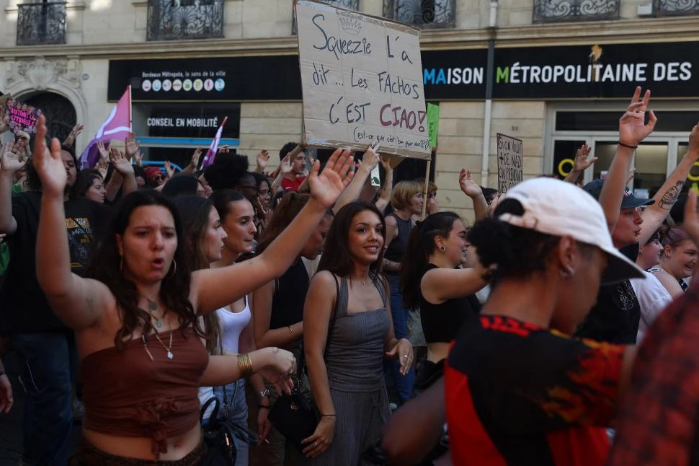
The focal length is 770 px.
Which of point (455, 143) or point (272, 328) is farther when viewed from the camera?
point (455, 143)

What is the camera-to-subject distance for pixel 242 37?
1605 cm

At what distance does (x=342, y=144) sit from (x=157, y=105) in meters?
12.8

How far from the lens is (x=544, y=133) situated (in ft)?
46.2

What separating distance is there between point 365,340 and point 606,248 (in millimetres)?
2187

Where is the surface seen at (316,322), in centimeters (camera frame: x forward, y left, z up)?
(365, 16, -43)

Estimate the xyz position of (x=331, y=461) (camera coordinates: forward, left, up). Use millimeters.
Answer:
(3566, 86, -1063)

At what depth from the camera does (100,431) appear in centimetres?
251

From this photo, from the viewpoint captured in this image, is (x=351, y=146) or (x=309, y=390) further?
(x=351, y=146)

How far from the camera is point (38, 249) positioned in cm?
223

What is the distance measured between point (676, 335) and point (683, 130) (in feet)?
44.1

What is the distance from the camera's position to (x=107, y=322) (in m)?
2.49

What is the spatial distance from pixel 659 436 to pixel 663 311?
8.4 inches

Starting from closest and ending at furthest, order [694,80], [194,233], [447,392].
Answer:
1. [447,392]
2. [194,233]
3. [694,80]

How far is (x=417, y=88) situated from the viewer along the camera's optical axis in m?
6.30

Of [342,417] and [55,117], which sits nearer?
[342,417]

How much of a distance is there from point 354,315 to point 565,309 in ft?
6.82

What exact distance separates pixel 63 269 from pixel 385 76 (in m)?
4.18

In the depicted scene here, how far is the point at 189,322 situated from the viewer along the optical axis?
268cm

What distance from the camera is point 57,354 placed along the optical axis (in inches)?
177

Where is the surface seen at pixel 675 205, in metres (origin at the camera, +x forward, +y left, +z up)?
(6.45, -2.75, 0.23)

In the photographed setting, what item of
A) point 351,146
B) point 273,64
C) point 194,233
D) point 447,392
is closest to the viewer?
point 447,392

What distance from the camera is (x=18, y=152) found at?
525 centimetres
